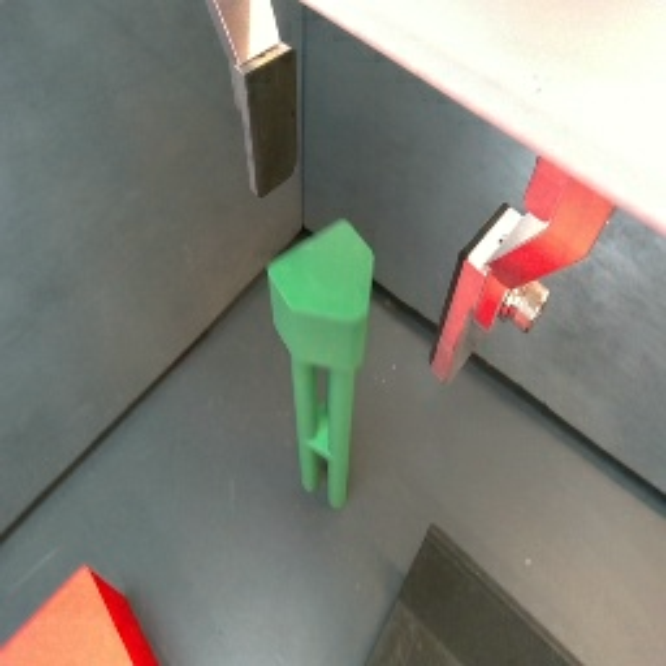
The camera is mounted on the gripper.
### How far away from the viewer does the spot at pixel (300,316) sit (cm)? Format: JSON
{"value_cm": 15.5}

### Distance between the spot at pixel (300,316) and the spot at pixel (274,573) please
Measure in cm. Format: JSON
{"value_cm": 15.1}

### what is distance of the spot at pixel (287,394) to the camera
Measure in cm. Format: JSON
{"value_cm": 31.1}

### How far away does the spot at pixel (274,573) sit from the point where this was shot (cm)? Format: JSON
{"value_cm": 25.0}

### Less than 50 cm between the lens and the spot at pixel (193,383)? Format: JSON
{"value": true}

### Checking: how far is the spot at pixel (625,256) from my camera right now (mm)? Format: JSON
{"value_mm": 271}

